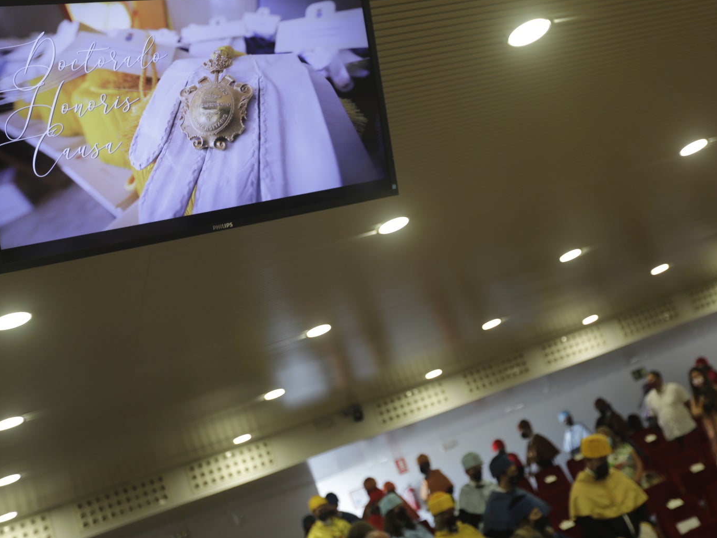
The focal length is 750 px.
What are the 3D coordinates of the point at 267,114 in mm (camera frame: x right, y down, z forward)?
(-247, -424, 2064)

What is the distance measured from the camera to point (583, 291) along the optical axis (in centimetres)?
984

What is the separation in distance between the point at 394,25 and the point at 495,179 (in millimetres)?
2100

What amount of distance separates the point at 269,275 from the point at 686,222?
505 cm

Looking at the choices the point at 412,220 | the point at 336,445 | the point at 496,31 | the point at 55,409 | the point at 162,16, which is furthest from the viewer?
the point at 336,445

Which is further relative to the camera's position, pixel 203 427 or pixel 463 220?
pixel 203 427

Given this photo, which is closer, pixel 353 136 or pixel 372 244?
pixel 353 136

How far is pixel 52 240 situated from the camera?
193 cm

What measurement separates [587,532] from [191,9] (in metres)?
4.35

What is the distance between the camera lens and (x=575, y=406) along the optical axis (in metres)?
17.2

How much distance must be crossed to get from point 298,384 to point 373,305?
8.18 ft

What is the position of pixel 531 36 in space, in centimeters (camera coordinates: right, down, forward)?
(80, -107, 337)

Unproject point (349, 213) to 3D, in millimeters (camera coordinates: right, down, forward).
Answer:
(-56, -344, 4667)

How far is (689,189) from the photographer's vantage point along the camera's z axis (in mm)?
6715

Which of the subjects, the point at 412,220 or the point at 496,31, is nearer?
the point at 496,31

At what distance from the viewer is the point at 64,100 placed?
189 centimetres

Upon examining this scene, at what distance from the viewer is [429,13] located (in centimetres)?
300

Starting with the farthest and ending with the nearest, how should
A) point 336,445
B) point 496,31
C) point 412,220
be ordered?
point 336,445
point 412,220
point 496,31

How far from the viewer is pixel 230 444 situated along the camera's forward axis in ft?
36.1

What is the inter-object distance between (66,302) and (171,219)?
2.77 metres

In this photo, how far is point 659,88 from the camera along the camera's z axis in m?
4.39

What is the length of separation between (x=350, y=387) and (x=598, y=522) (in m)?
5.65

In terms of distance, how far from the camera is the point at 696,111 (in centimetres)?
489
